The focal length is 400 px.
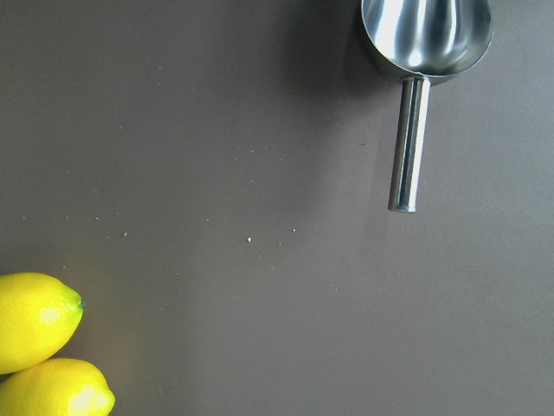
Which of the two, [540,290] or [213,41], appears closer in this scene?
[213,41]

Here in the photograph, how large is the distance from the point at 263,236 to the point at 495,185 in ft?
0.66

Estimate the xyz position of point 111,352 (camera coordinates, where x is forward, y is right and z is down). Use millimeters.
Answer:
(325, -136, 118)

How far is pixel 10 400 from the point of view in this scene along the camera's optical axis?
26.6 centimetres

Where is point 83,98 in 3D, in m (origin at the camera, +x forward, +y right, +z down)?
(0.307, -0.149, -0.083)

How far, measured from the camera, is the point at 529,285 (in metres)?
0.35

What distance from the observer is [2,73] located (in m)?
0.30

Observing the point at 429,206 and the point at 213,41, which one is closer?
the point at 213,41

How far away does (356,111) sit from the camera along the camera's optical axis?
0.32 m

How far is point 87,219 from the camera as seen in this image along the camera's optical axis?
31.5 cm

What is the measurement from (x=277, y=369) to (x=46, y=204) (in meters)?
0.23

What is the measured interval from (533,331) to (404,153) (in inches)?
8.46

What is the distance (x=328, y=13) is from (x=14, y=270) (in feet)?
1.05

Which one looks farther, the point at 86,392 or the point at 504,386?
the point at 504,386

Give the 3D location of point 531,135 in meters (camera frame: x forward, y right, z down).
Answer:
(0.338, 0.215, -0.060)

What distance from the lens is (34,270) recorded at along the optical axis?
31.5cm

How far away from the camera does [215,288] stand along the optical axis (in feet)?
1.07

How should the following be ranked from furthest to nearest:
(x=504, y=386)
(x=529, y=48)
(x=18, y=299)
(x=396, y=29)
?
(x=504, y=386) → (x=529, y=48) → (x=396, y=29) → (x=18, y=299)

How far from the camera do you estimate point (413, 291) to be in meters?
0.34

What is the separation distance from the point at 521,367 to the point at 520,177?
16.9 cm

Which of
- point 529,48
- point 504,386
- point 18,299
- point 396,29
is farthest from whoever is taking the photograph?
point 504,386

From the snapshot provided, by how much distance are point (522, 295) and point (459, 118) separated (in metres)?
0.16

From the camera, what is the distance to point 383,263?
33.7 centimetres
